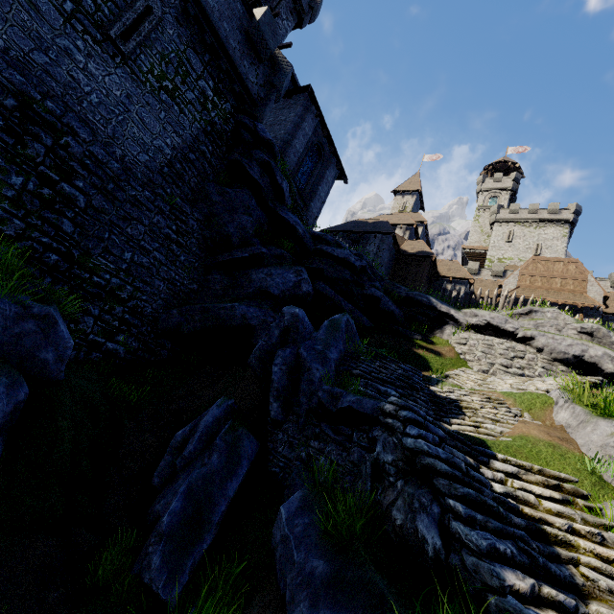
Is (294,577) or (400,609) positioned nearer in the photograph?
(400,609)

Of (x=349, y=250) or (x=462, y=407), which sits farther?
(x=349, y=250)

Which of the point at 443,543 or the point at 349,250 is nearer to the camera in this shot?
the point at 443,543

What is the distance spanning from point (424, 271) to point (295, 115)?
52.4 feet

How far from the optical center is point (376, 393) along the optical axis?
8.00m

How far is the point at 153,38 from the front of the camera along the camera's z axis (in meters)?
11.3

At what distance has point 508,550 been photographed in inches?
135

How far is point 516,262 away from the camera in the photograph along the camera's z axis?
154ft

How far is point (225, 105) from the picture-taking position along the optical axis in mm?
14305

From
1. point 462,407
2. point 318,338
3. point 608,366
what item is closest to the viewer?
point 462,407

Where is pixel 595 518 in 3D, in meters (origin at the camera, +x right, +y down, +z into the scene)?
(4.73, 3.47, 5.04)

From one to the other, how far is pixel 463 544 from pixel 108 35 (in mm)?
15692

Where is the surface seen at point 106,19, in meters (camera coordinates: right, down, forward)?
(-6.55, -9.37, 10.01)

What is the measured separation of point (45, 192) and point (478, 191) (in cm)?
6649

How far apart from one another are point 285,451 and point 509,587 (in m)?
5.55

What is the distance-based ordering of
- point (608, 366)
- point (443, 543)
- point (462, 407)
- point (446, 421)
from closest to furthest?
point (443, 543) → point (446, 421) → point (462, 407) → point (608, 366)

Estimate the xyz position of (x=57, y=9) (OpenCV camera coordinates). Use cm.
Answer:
(-733, -873, 900)

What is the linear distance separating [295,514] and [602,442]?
6.67m

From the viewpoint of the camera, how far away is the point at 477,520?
3719mm

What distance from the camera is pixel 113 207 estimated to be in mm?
10742

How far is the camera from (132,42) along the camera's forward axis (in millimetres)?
10625

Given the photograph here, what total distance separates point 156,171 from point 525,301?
27693mm

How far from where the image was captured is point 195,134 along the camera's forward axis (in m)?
13.3
